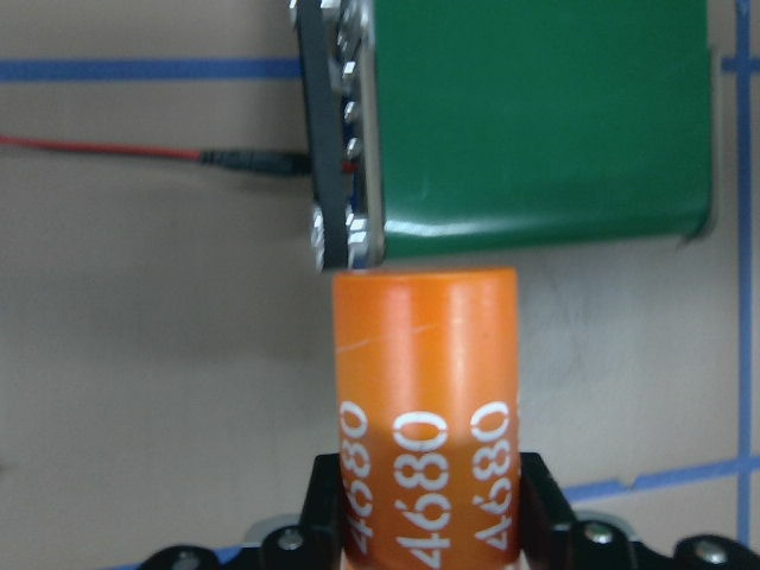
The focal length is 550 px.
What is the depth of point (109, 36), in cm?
25.6
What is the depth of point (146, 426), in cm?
27.1
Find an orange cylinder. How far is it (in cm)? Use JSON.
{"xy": [425, 341], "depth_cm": 11.2}
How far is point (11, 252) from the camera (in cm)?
25.4
